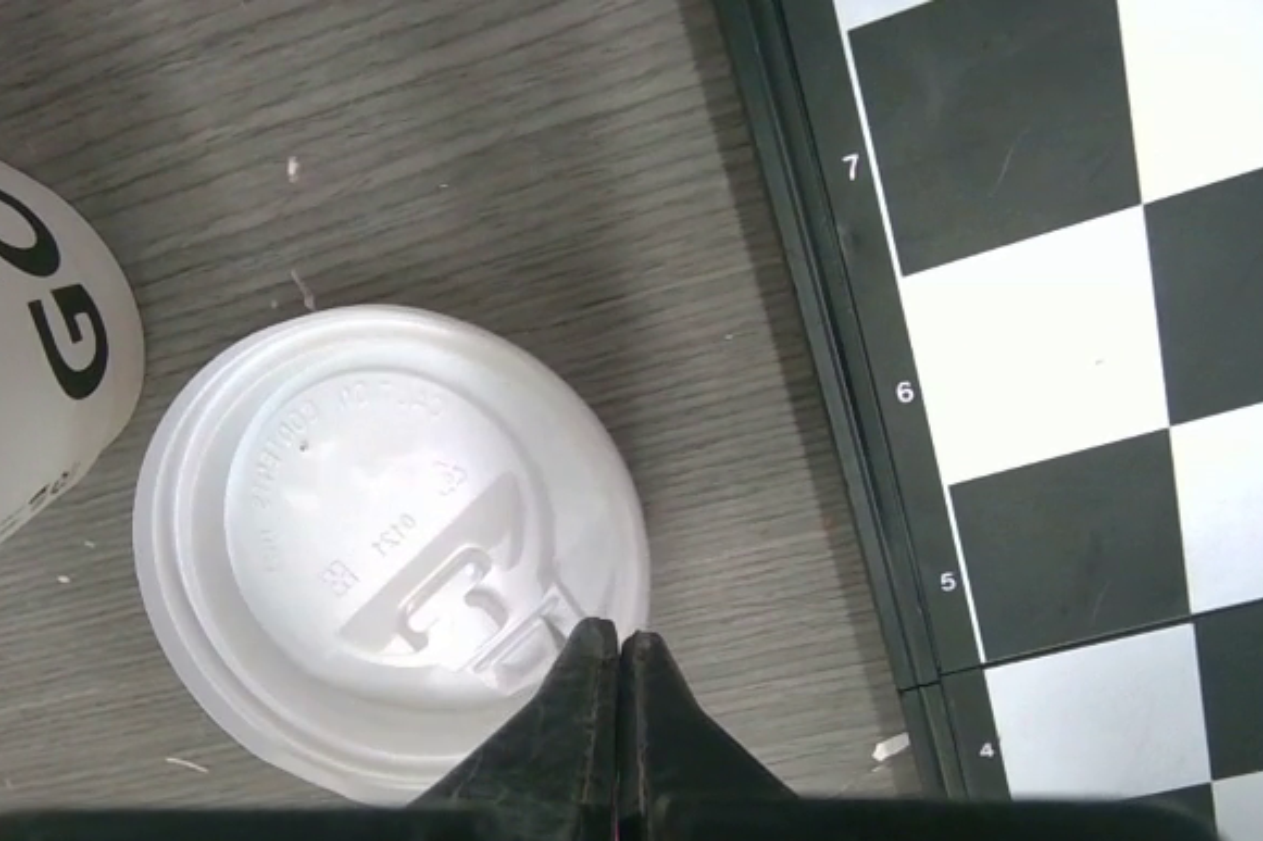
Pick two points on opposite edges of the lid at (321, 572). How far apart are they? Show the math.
Actual span ~ 8.9 cm
Endpoints: (183, 676), (569, 387)
Span in the image = sqrt((569 - 183)**2 + (676 - 387)**2) = 482 px
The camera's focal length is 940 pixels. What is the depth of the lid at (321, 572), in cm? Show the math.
Depth = focal length * actual span / span in the image = 940 * 8.9 / 482 = 17.4 cm
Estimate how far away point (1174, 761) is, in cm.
17.4
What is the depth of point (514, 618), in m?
0.170
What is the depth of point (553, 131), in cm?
15.7
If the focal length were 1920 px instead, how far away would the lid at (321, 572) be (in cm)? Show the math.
Depth = focal length * actual span / span in the image = 1920 * 8.9 / 482 = 35.5 cm
